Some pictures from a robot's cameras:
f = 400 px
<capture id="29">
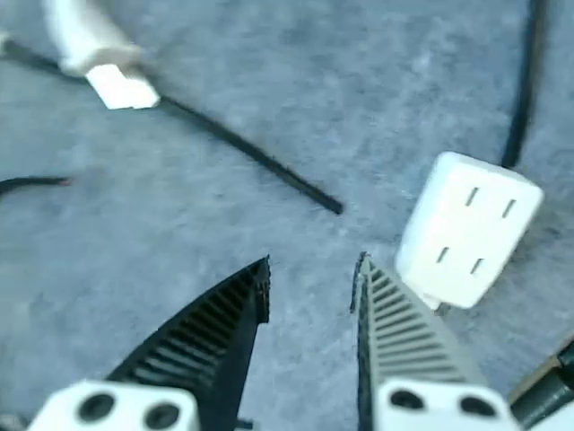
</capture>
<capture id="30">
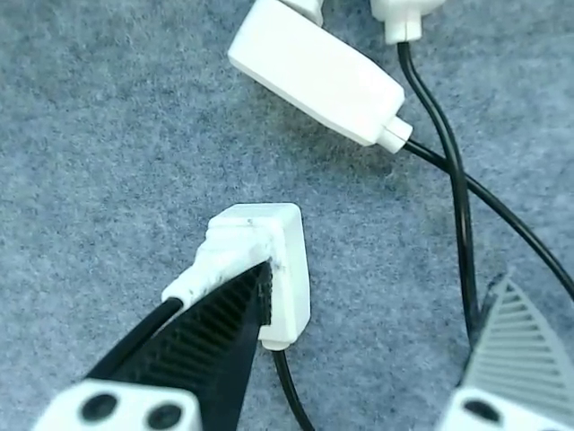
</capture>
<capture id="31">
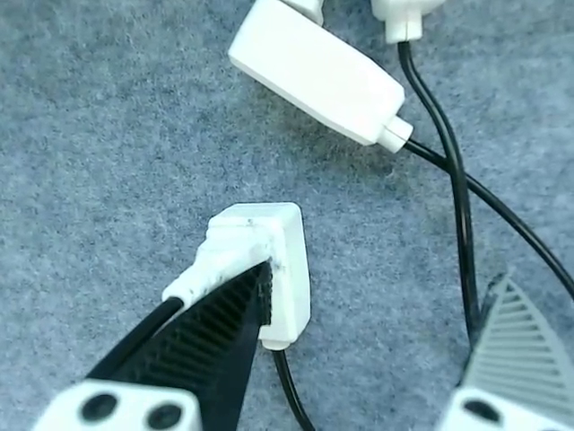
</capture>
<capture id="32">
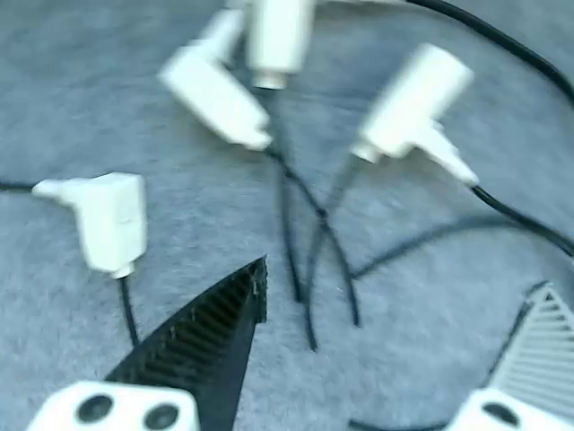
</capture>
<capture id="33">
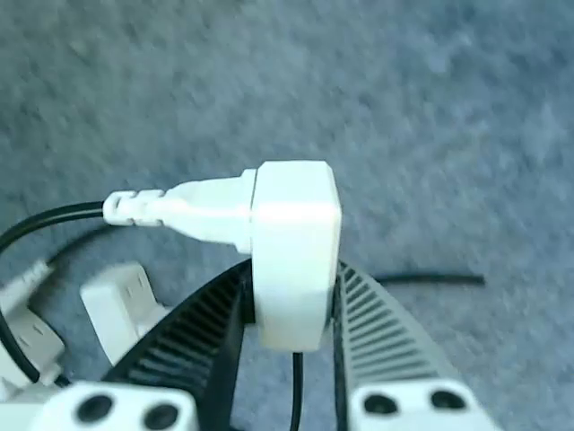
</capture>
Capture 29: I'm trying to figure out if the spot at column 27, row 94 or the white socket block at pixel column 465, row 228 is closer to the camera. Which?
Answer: the white socket block at pixel column 465, row 228
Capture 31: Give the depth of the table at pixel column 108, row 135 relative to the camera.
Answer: 0.154 m
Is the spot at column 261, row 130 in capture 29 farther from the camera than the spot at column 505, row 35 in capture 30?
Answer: yes
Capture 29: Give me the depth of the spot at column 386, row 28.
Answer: 0.127 m
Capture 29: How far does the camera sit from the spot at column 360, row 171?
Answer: 0.145 m
